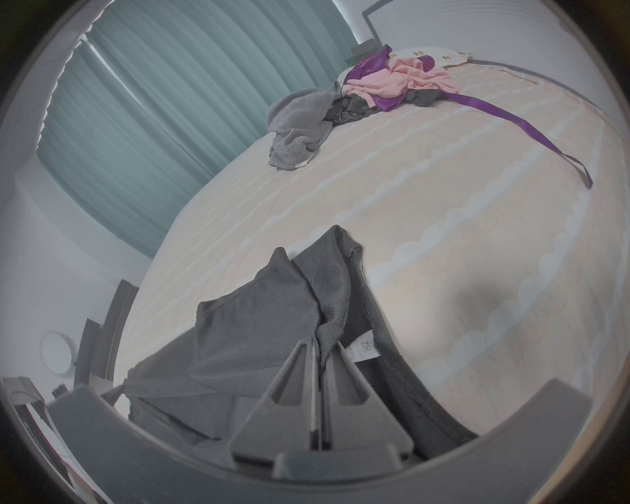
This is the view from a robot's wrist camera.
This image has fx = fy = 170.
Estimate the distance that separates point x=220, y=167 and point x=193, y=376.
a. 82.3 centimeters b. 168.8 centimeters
b
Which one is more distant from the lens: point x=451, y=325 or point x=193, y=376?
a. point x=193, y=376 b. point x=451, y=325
a
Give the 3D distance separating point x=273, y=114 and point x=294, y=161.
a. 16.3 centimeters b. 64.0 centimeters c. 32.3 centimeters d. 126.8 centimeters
a
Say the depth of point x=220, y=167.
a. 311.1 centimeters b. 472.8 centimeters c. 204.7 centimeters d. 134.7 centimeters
d
